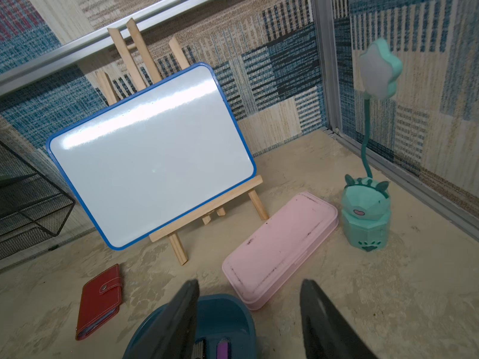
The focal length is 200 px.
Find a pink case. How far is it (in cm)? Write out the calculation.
Position in the image: (263, 262)
Endpoints: (236, 290), (322, 200)
Apparent span = √((322 − 236)² + (290 − 200)²) = 124 px
True span ≈ 19.9 cm
Distance from the camera = focal length × true span / apparent span = 200 × 19.9 / 124 = 32.1 cm
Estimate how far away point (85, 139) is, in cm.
33.7
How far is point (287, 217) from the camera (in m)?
0.358
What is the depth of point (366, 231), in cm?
27.6
